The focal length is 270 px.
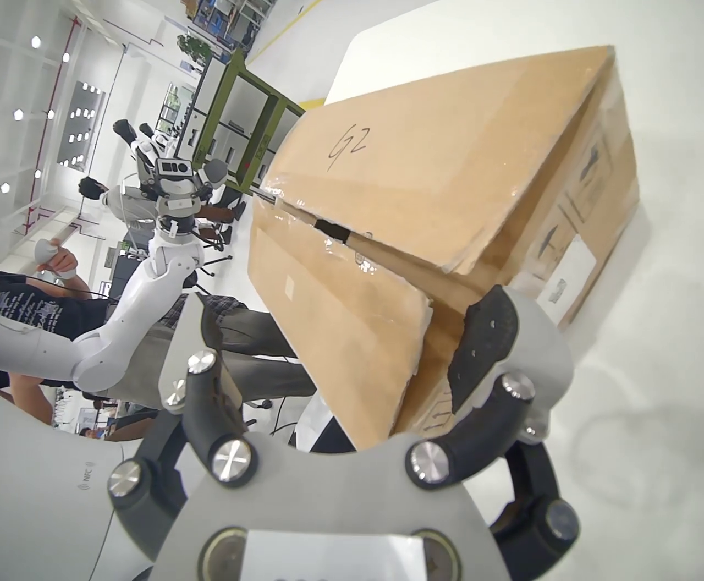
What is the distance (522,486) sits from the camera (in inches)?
2.51

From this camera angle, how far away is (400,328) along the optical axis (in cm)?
14.0

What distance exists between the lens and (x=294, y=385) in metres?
1.010

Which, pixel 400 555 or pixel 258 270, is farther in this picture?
pixel 258 270

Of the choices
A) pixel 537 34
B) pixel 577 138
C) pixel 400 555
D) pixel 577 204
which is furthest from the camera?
pixel 537 34

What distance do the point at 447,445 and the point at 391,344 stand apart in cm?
8.5

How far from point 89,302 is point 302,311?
2.882 ft

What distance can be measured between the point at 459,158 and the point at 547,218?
0.052 meters

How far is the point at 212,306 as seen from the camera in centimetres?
94.8

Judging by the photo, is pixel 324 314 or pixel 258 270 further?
pixel 258 270

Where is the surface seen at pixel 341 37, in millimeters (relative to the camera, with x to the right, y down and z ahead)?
(27, -1899, 1948)

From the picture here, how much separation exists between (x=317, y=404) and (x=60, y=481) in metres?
0.648

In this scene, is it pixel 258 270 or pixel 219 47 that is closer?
pixel 258 270

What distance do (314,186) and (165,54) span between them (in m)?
6.148

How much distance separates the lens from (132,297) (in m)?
0.551

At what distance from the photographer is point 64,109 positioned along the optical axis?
4.005 m

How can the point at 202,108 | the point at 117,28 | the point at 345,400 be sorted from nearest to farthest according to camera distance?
the point at 345,400 → the point at 202,108 → the point at 117,28

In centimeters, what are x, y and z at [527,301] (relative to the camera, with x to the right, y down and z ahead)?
(6.2, 0.7, 8.3)

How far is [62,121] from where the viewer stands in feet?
13.286

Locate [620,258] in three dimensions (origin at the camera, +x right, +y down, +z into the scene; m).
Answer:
(0.228, -0.018, 0.193)

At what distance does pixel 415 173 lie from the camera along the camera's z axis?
15.4 cm

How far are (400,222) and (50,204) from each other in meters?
6.675

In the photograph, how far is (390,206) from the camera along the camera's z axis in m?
0.158
